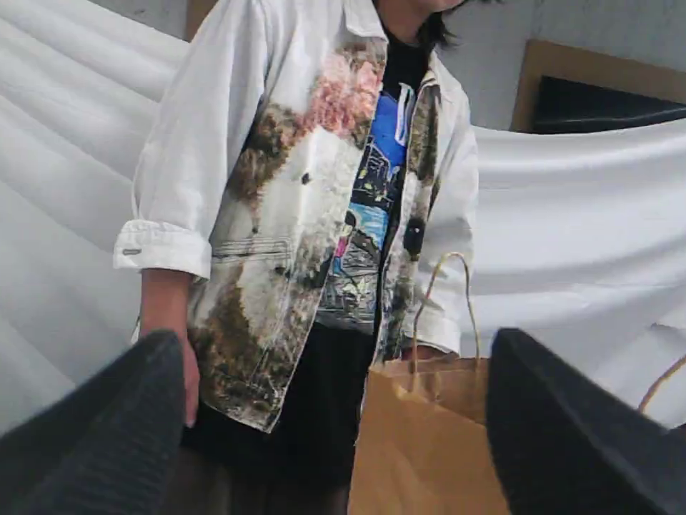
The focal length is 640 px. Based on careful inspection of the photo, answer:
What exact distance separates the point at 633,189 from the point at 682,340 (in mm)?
436

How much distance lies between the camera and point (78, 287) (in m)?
1.077

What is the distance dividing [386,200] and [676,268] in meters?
0.892

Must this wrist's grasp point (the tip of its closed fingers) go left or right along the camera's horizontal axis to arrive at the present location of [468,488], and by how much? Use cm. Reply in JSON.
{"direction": "right", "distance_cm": 7.6}

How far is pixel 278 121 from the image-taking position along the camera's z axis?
2.378 ft

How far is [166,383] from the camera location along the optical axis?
109 mm

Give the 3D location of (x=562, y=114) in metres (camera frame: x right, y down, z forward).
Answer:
(1.227, -0.800, 3.609)

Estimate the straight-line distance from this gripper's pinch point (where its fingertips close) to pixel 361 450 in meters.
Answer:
0.375

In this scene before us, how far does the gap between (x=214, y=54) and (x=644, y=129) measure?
1.003 meters

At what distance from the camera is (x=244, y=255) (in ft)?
2.414

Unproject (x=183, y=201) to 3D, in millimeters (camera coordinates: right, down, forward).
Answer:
(-172, -60, 688)

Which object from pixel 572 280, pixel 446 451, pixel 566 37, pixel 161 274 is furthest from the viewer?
pixel 566 37

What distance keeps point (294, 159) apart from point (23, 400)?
686mm

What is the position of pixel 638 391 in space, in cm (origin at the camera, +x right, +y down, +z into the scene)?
(68.6, 31.0, 154.3)

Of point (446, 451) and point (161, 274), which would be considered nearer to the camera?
point (446, 451)

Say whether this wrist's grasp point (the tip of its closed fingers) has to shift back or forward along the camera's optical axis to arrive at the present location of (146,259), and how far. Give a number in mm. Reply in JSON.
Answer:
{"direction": "forward", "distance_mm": 548}

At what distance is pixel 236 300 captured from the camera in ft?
2.424

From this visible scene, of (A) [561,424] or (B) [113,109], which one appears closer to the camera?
(A) [561,424]

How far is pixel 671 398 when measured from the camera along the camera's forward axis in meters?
1.579

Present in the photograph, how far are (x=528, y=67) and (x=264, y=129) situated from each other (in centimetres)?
316.8

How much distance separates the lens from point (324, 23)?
2.439 ft

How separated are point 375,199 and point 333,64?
0.170 metres

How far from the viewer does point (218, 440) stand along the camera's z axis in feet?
2.618

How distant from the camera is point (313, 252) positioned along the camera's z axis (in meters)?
0.740

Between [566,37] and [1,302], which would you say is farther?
[566,37]

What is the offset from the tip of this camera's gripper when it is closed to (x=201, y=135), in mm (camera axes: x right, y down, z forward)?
(-153, -155, 570)

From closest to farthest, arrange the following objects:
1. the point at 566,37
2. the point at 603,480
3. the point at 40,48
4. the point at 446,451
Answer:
the point at 603,480
the point at 446,451
the point at 40,48
the point at 566,37
